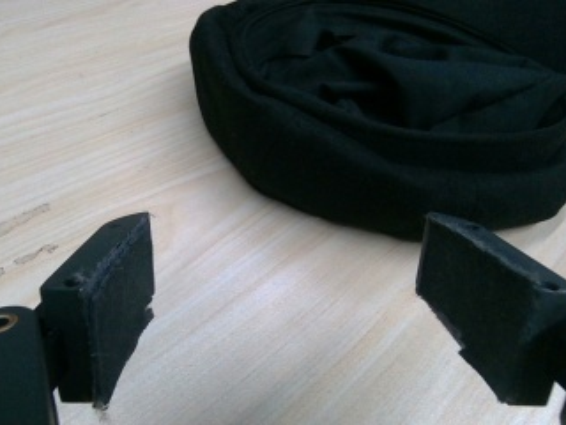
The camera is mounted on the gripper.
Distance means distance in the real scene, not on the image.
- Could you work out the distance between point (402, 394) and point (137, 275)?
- It comes to 11.7 centimeters.
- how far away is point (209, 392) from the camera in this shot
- 14.1 centimeters or so.
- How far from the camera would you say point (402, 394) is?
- That's 15.1 centimeters.
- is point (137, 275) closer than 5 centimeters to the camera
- no
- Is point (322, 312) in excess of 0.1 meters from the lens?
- yes
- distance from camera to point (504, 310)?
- Estimated at 7.5 centimeters.
